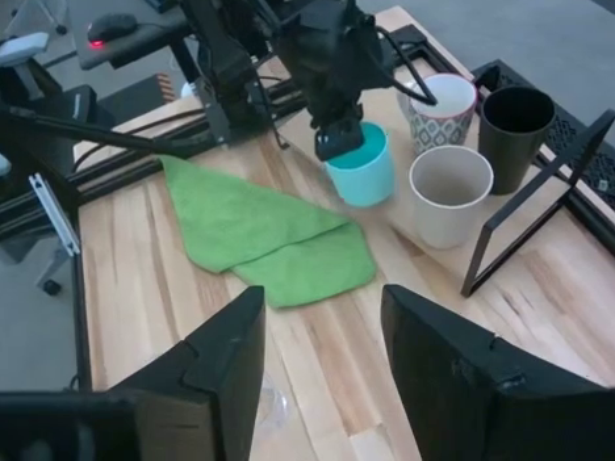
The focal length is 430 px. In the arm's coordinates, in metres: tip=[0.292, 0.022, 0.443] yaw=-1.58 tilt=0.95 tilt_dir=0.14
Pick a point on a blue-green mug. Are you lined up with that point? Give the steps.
Blue-green mug: at (362, 168)
Going straight down, the gripper lands at: (377, 456)
Gap right in the picture ≈ 0.021 m (measured parallel to the ground, though from here the point appears left of the landing spot)
Gap up in the picture ≈ 0.302 m
Picture right, in the arm's axes = (cos(yaw), sin(yaw)) = (cos(-1.58), sin(-1.58)) = (-0.009, -1.000)
Picture up, in the arm's axes = (-sin(yaw), cos(yaw)) = (1.000, -0.009)
Move = gap right × picture right + gap up × picture up = 0.021 × (-0.009, -1.000) + 0.302 × (1.000, -0.009) = (0.302, -0.024) m
Goal = tip + move = (0.292, 0.022) + (0.302, -0.024) = (0.594, -0.002) m
Length of the move = √(0.302² + (-0.024)²) = 0.303 m
Lined up (within 0.02 m)? 0.303 ≥ 0.02, so no
